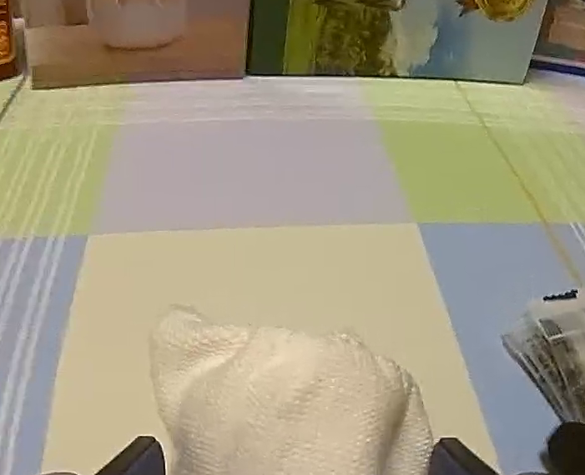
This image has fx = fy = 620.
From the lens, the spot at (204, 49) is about 36cm away.
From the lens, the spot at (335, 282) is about 25cm away.
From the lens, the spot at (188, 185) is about 29cm away.
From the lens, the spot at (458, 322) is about 23cm away.
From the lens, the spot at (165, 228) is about 26cm away.
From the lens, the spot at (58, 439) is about 18cm away.
